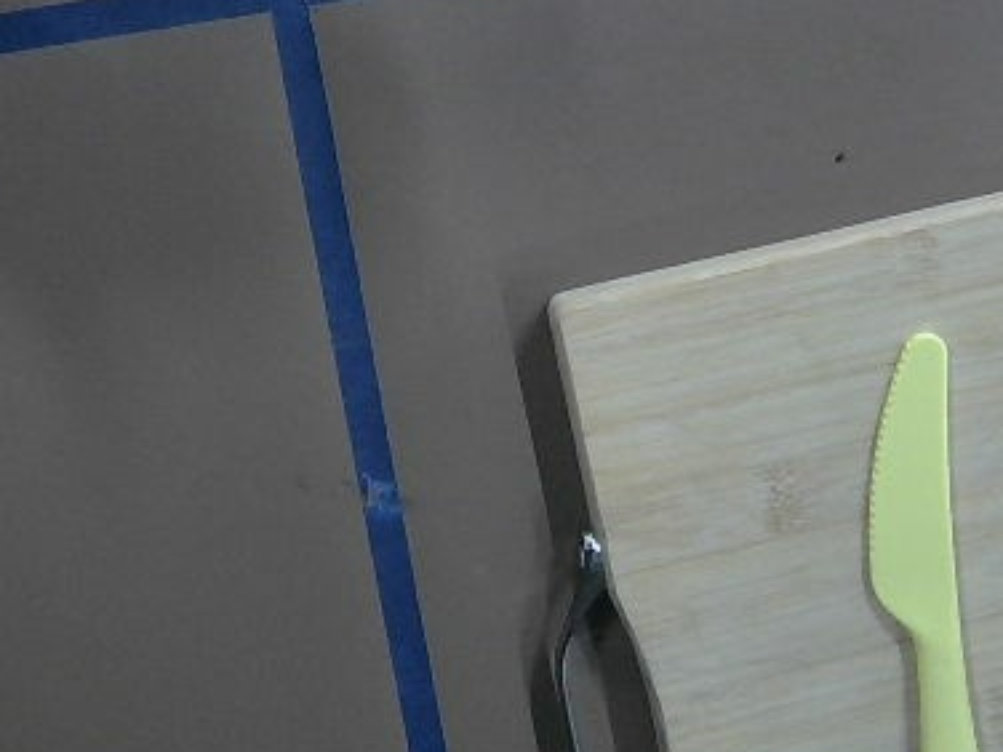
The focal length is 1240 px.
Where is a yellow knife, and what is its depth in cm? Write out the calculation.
Pixel: (913, 561)
Opposite edges: (874, 588), (956, 580)
Size in pixels = √((956 - 874)² + (588 - 580)²) = 82 px
Real size ≈ 2.2 cm
Distance from the camera = focal length · real size / size in pixels = 1240 · 2.2 / 82 = 33.3 cm
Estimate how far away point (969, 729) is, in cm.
33.5
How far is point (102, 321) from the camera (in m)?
0.32
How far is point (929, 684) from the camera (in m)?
0.33
